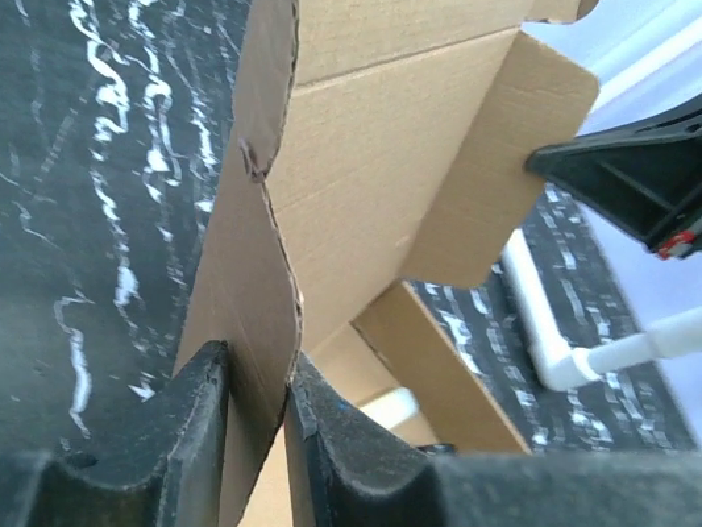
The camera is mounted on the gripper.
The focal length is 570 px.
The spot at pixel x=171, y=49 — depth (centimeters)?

47.6 cm

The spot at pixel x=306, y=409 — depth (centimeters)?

9.8 cm

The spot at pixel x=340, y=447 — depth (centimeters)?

8.0 cm

